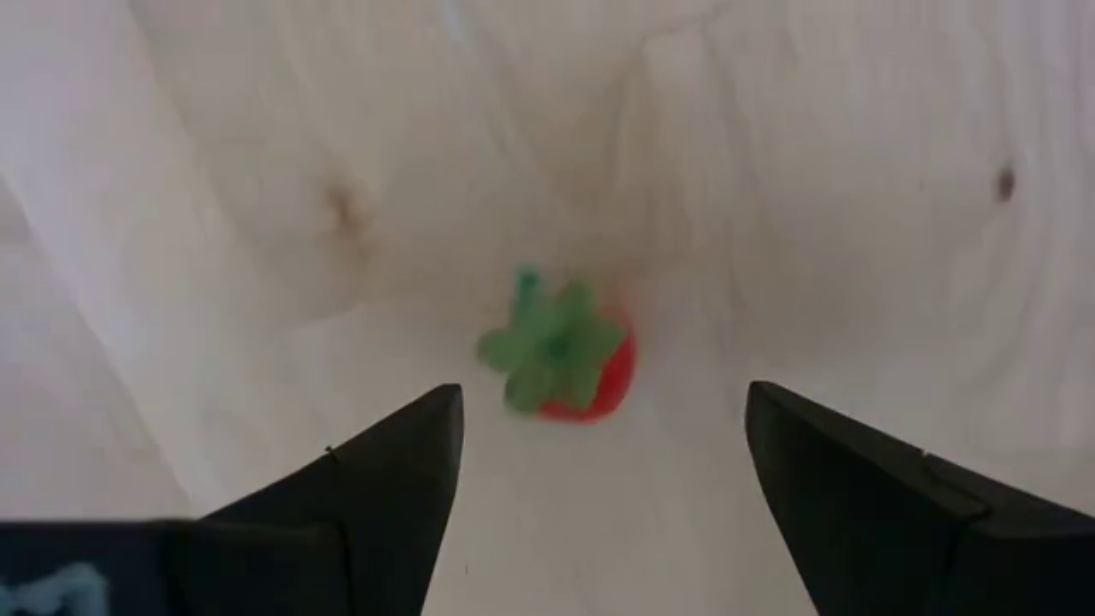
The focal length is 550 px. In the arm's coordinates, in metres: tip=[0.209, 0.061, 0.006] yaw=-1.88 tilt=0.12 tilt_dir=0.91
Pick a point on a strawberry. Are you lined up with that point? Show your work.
Strawberry: at (568, 356)
Where the gripper would land: (604, 375)
Error right in the image ≈ -0.008 m
Error up in the image ≈ 0.004 m
Image right, in the arm's axes = (cos(yaw), sin(yaw)) = (cos(-1.88), sin(-1.88)) = (-0.304, -0.953)
Image up, in the arm's axes = (-sin(yaw), cos(yaw)) = (0.953, -0.304)
Move = error right × image right + error up × image up = -0.008 × (-0.304, -0.953) + 0.004 × (0.953, -0.304) = (0.006, 0.006) m
New position = tip + move = (0.209, 0.061) + (0.006, 0.006) = (0.215, 0.067) m
Length of the move = √(0.006² + 0.006²) = 0.008 m
Lined up (within 0.02 m)? 0.008 < 0.02, so yes
